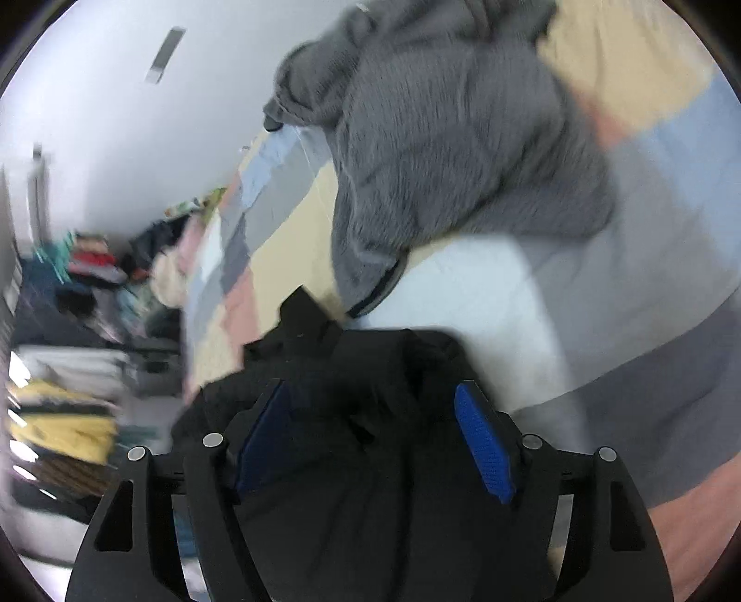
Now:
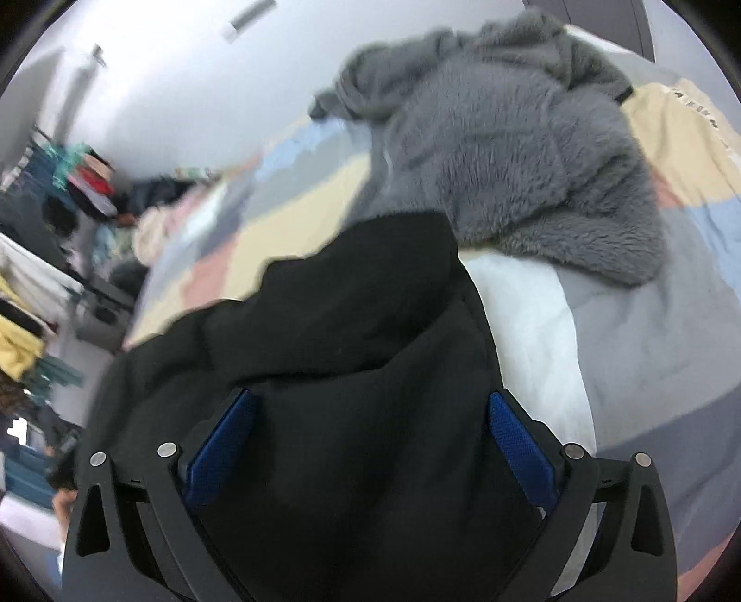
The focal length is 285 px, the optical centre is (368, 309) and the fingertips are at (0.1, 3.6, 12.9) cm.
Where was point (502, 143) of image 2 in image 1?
[431, 151]
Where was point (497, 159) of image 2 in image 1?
[431, 167]
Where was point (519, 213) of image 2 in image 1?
[464, 207]
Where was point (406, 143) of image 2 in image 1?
[357, 156]
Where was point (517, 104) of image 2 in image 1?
[434, 104]
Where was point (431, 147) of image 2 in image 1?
[376, 163]
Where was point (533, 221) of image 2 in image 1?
[480, 208]
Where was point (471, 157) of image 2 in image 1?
[410, 169]
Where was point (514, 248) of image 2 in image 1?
[472, 232]
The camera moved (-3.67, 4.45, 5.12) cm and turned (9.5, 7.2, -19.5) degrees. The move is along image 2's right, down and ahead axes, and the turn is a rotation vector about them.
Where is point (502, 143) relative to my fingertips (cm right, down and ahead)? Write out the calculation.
Match in image 1: (431, 151)
Lens distortion: too large to triangulate
Depth ~ 15.3 cm
Right of the camera ~ 9.1 cm
Down from the camera ~ -11.2 cm
From the fingertips = (right, down, depth) - fingertips = (9.1, -11.2, 15.3) - (0.1, 3.6, 12.9) = (9.0, -14.8, 2.4) cm
Between the fingers? no
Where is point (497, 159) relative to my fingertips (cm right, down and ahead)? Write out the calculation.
Match in image 1: (431, 167)
Lens distortion: too large to triangulate
Depth ~ 15.9 cm
Right of the camera ~ 8.7 cm
Down from the camera ~ -10.1 cm
From the fingertips = (right, down, depth) - fingertips = (8.7, -10.1, 15.9) - (0.1, 3.6, 12.9) = (8.6, -13.7, 3.0) cm
Between the fingers? no
